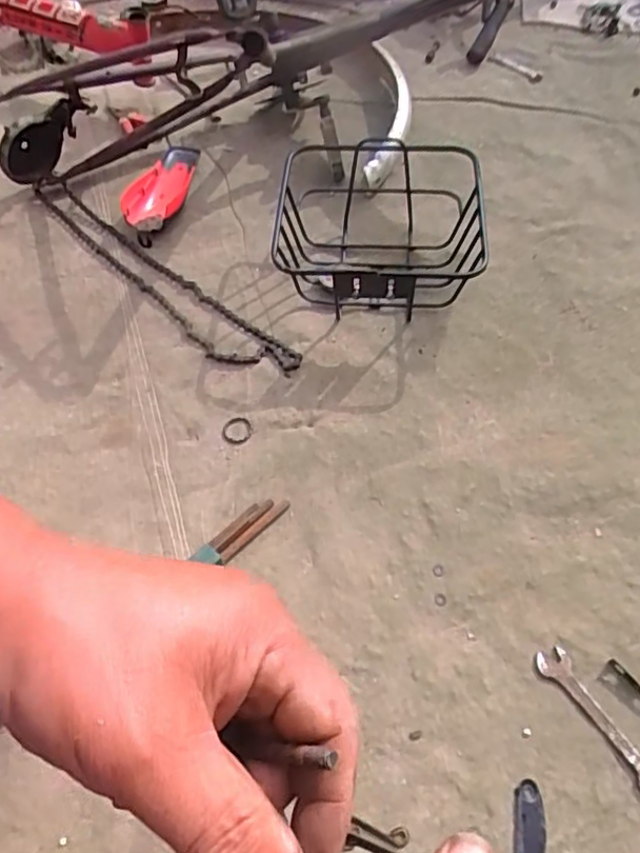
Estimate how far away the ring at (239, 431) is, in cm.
78.7
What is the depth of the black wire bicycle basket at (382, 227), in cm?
83.9
